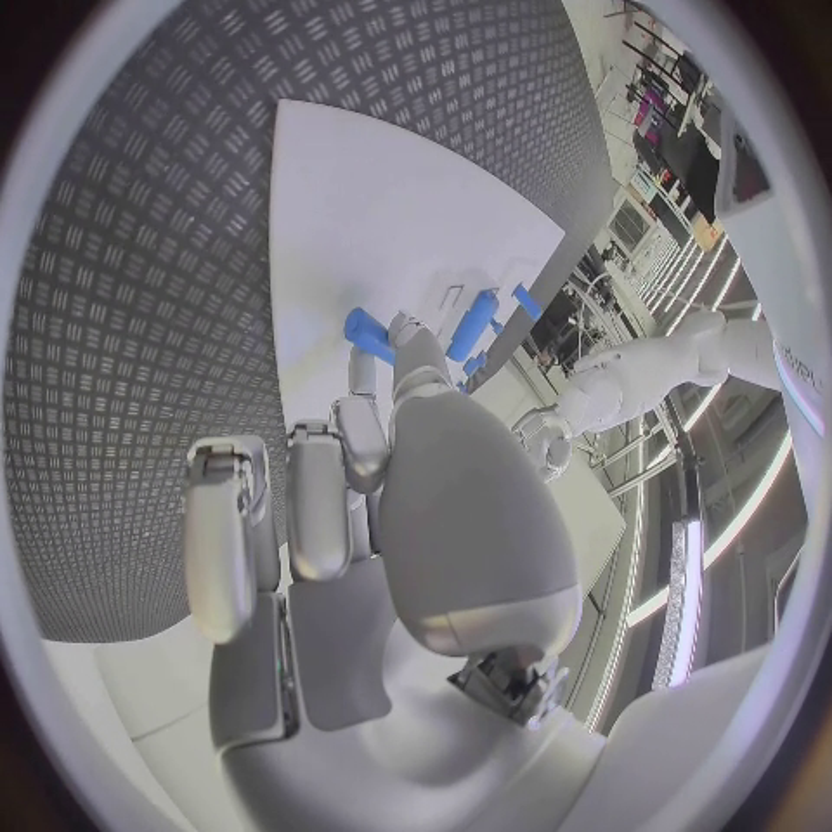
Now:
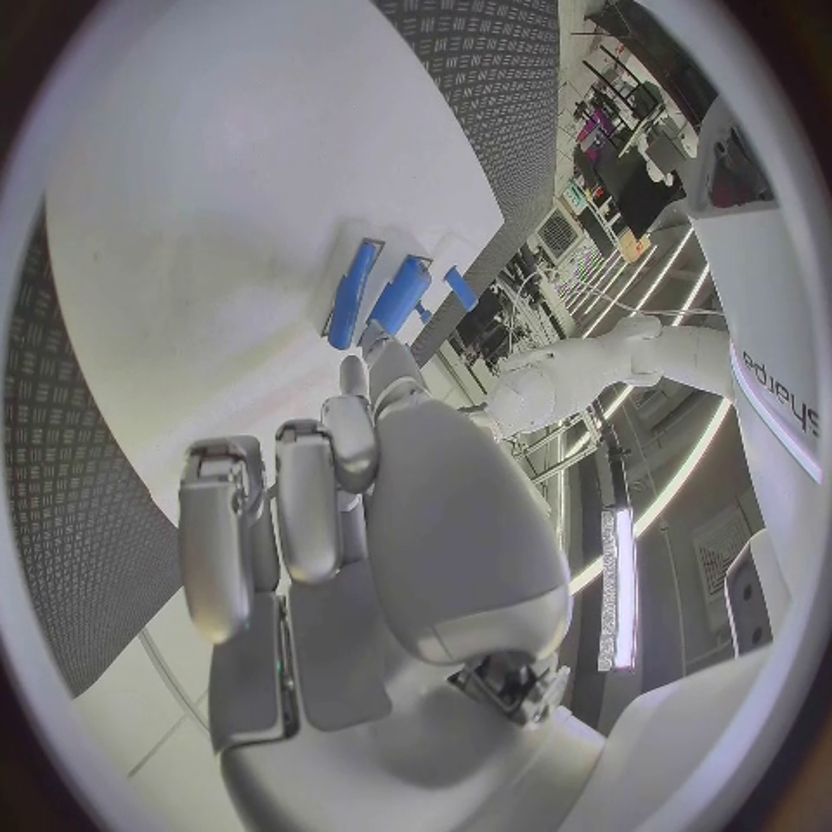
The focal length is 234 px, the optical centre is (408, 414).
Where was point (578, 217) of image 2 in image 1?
[648, 205]
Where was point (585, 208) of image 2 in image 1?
[655, 195]
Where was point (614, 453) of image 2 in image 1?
[689, 460]
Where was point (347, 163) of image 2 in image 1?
[436, 238]
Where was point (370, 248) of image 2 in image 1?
[453, 291]
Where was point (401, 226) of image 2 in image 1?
[473, 265]
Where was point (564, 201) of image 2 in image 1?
[632, 190]
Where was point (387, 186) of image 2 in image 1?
[462, 243]
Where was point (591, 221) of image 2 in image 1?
[663, 207]
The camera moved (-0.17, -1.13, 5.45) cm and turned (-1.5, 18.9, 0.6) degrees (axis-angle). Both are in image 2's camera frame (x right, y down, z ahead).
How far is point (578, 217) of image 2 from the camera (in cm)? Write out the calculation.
In image 1: (648, 205)
Lens distortion: too large to triangulate
Depth by eye ~ 227.2 cm
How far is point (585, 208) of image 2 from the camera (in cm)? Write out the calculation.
In image 1: (655, 195)
Lens distortion: too large to triangulate
Depth by eye ~ 218.9 cm
